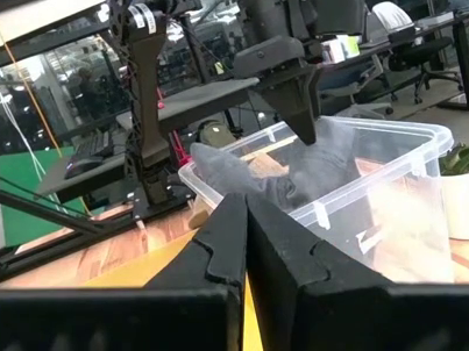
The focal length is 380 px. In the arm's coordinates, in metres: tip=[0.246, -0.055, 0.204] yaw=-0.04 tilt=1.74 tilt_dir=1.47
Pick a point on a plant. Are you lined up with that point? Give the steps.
Plant: pixel (468, 188)
Going straight down, the gripper lands: below the image
Offset right in the image ~ 0.206 m
Offset up in the image ~ 0.255 m
Image right, in the arm's axes = (cos(yaw), sin(yaw)) = (cos(-0.04), sin(-0.04)) = (0.999, -0.040)
Image up, in the arm's axes = (-sin(yaw), cos(yaw)) = (0.040, 0.999)
Move = offset right * image right + offset up * image up = 0.206 * (0.999, -0.040) + 0.255 * (0.040, 0.999) = (0.216, 0.247) m
Target = tip + move = (0.246, -0.055) + (0.216, 0.247) = (0.462, 0.192) m
Distance to move = sqrt(0.216**2 + 0.247**2) = 0.328 m
Lined up (within 0.02 m)? 0.328 >= 0.02, so no
